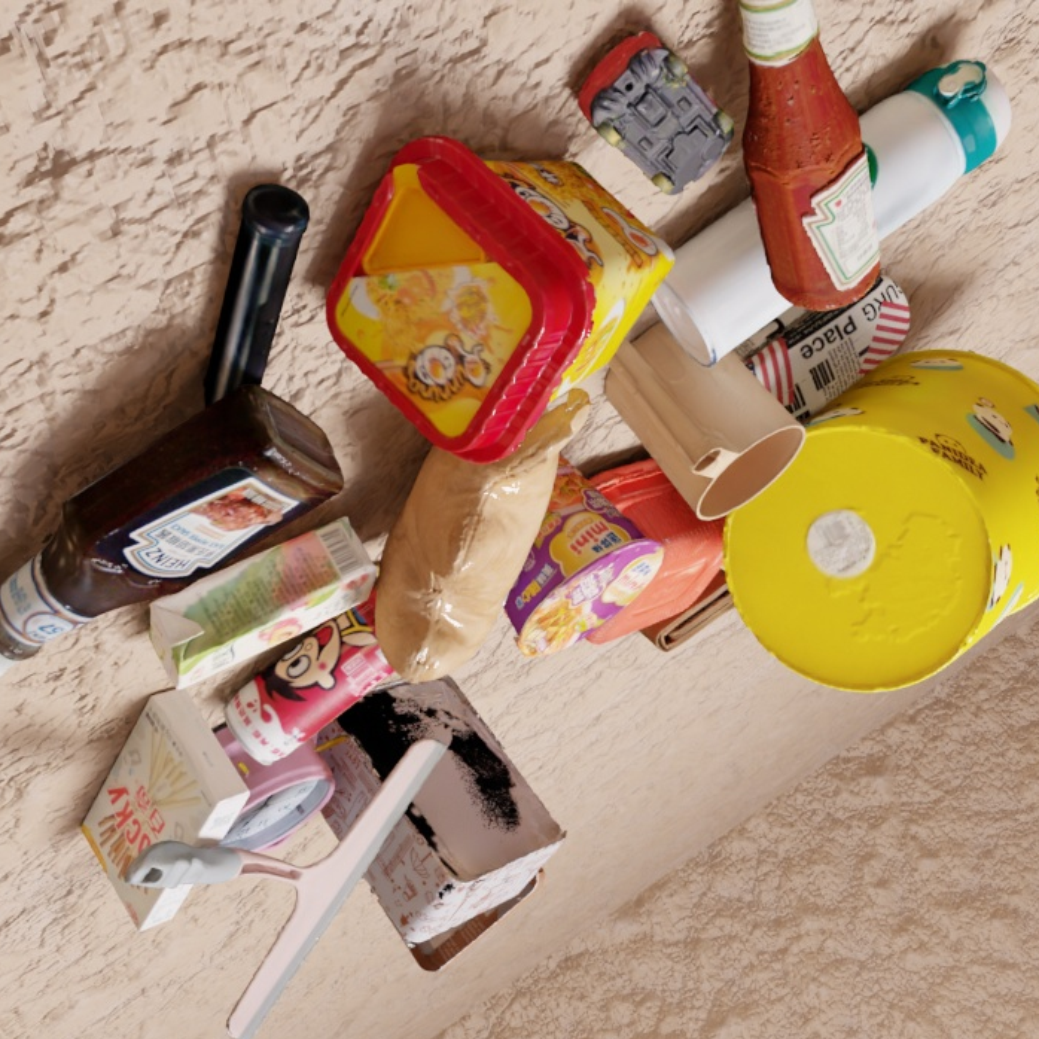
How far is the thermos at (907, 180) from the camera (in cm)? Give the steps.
Edges: (669, 330), (1001, 82)
Real size across the view ≈ 23.6 cm
Size in the image = √((1001 − 669)² + (330 − 82)²) = 414 px
Focal length ≈ 1370 px
Depth = focal length × real size ÷ size in the image = 1370 × 23.6 ÷ 414 = 78.1 cm
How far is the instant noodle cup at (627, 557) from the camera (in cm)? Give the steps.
Edges: (523, 564), (721, 564)
Real size across the view ≈ 14.9 cm
Size in the image = 721 − 523 = 198 px
Depth = focal length × real size ÷ size in the image = 1370 × 14.9 ÷ 198 = 103.1 cm
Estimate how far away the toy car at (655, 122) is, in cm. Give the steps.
Edges: (599, 60), (714, 165)
Real size across the view ≈ 7.3 cm
Size in the image = √((714 − 599)² + (165 − 60)²) = 156 px
Depth = focal length × real size ÷ size in the image = 1370 × 7.3 ÷ 156 = 64.1 cm
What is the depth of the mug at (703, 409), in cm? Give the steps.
Edges: (640, 333), (762, 491)
Real size across the view ≈ 12.2 cm
Size in the image = √((762 − 640)² + (491 − 333)²) = 200 px
Depth = focal length × real size ÷ size in the image = 1370 × 12.2 ÷ 200 = 83.6 cm
